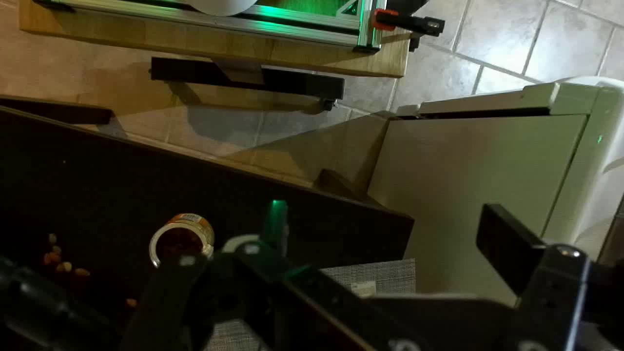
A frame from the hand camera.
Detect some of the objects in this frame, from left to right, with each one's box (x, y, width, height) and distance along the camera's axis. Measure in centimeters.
1. wooden board: [19, 0, 390, 78]; 56.9 cm
2. aluminum frame: [39, 0, 347, 52]; 55.2 cm
3. open plastic jar: [149, 214, 65, 53]; 56.5 cm
4. gray woven placemat: [207, 259, 208, 92]; 67.2 cm
5. white refrigerator: [368, 78, 256, 226]; 61.2 cm
6. black orange clamp: [371, 9, 74, 42]; 53.5 cm

